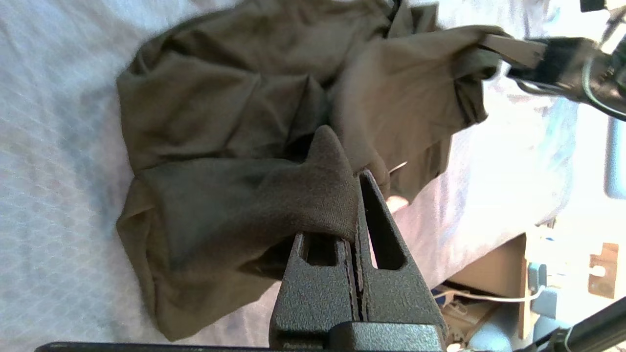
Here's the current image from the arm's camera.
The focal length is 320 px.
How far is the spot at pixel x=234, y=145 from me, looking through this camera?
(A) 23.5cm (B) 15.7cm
A

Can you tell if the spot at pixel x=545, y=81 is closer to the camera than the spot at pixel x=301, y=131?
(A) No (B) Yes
A

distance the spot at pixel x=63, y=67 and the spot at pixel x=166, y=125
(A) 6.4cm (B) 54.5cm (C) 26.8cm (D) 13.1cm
A

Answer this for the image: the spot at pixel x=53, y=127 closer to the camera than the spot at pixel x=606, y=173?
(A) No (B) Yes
B

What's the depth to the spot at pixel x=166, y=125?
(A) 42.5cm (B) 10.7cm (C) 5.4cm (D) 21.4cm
D

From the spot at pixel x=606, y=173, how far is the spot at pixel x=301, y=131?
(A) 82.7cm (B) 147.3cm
B

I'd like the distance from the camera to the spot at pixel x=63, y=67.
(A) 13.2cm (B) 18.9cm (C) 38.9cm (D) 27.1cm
B

